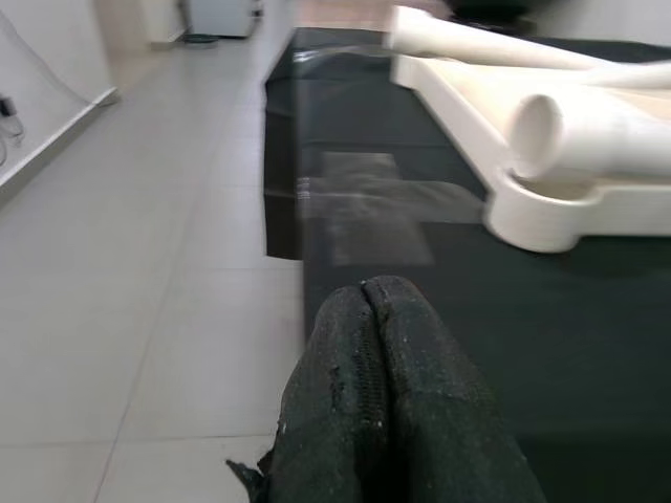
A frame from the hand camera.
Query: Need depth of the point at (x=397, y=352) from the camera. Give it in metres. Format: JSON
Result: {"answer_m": 0.068}
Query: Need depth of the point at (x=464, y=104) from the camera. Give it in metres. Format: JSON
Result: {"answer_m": 0.358}
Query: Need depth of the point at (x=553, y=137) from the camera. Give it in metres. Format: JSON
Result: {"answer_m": 0.215}
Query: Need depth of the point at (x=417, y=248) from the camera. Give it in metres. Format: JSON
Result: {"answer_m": 0.256}
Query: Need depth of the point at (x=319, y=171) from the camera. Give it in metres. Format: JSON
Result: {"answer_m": 0.336}
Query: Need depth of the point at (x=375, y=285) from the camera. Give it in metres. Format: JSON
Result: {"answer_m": 0.089}
